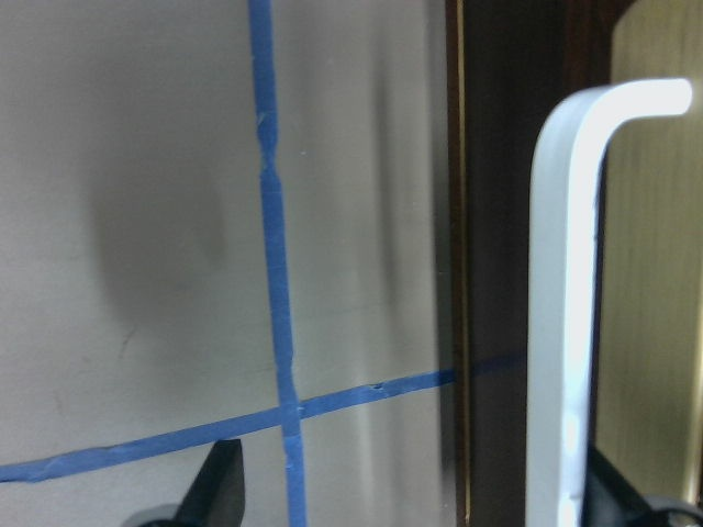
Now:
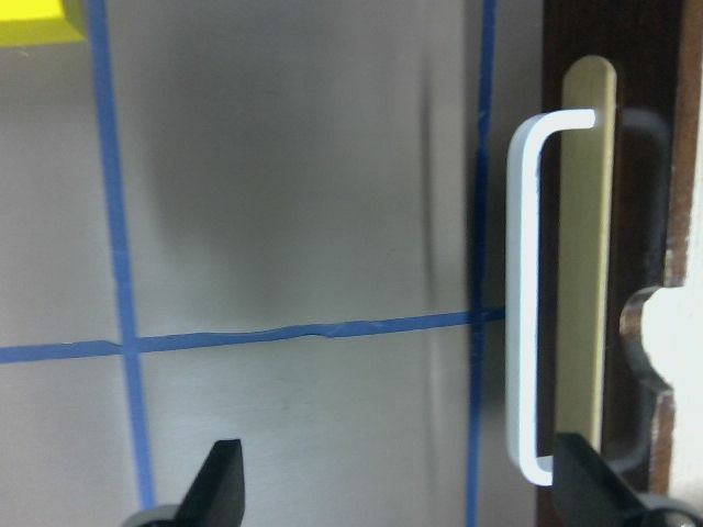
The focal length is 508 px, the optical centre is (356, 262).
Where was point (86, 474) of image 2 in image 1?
out of view
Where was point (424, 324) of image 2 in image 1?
[152, 446]
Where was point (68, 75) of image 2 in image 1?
out of view
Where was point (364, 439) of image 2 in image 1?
out of view
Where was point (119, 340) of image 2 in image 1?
out of view
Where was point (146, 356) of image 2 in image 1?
out of view
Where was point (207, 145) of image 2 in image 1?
out of view
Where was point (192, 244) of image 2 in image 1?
out of view
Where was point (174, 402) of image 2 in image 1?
out of view
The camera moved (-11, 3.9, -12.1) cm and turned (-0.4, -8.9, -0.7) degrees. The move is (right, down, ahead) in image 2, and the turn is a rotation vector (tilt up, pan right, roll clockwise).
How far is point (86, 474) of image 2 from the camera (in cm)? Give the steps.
Match in image 1: out of view, so can't triangulate
Estimated depth: about 33.9 cm
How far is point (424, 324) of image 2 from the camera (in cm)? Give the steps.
Match in image 1: (152, 446)
Lens distortion: small
With the camera's turn undone = (152, 446) rotated by (0.4, 8.9, 0.7) degrees = (237, 431)
Shift in x = 237 - 424 = -187 px
Pixels from centre = 237 - 356 = -119 px
Depth = (focal length * move right - pixels from centre * move ahead) / shift = (508 * (-11) - (-119) * (-12.1)) / (-187) = (-5588 - 1439.9) / (-187) = -7027.9 / (-187) = 37.6 cm
